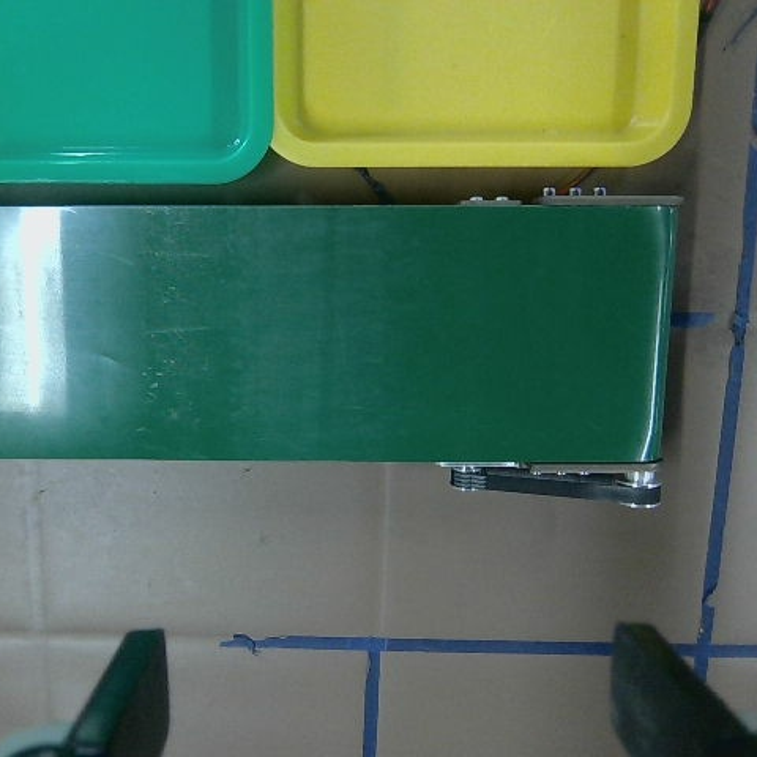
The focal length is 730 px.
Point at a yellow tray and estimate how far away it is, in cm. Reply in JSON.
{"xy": [385, 82], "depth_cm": 46.3}
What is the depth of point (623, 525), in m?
0.513
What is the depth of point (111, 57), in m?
0.461
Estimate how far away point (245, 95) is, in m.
0.448
